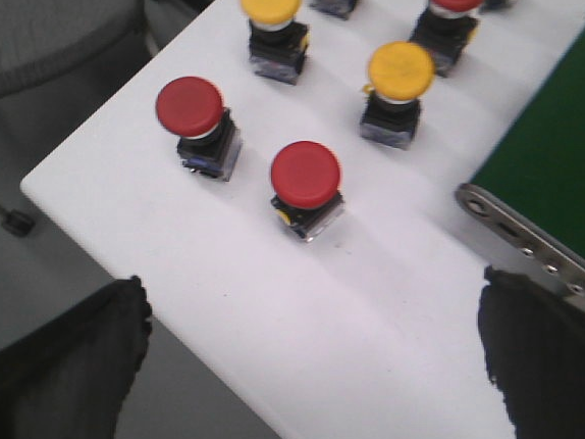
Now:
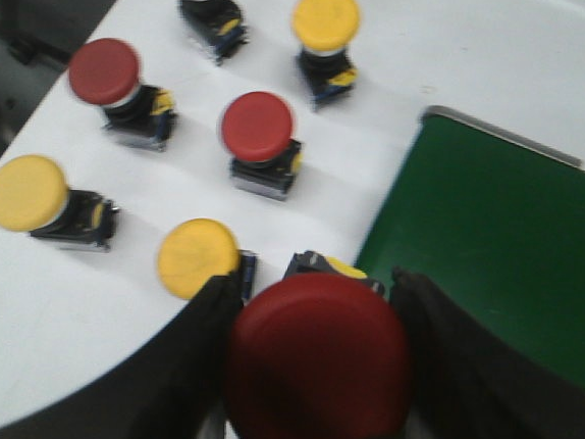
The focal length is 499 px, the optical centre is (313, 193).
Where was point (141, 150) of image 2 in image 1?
[327, 17]
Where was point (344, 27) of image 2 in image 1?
out of view
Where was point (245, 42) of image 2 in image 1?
out of view
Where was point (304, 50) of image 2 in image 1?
out of view
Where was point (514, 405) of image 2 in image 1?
on the gripper
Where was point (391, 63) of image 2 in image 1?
out of view
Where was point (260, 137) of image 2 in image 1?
out of view
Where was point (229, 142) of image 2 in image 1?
out of view
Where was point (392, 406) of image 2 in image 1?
out of view
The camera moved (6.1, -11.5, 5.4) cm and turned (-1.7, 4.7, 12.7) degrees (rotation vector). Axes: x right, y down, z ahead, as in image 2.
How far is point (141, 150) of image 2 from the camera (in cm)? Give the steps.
Match in image 1: (327, 17)
Lens distortion: small
Corrected for the turn = (327, 17) rotated by (1.7, -4.7, -12.7) degrees = (245, 5)
Shift in y = 5 − 150 = -145 px
Pixels from centre = 5 − 193 = -188 px
Depth = (focal length × move down − pixels from centre × move ahead) ÷ shift = (499 × (-11.5) − (-188) × 5.4) ÷ (-145) = (-5738.5 − (-1015.2)) ÷ (-145) = -4723.3 ÷ (-145) = 32.6 cm
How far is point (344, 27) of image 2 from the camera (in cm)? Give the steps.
Match in image 1: out of view, so can't triangulate
Estimated depth ≈ 26.9 cm
